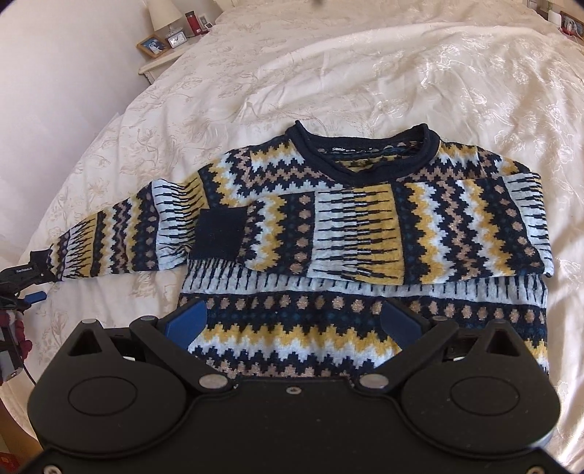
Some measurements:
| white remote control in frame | No |
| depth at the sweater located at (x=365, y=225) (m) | 0.267 |
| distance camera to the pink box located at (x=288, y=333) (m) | No pink box in view |
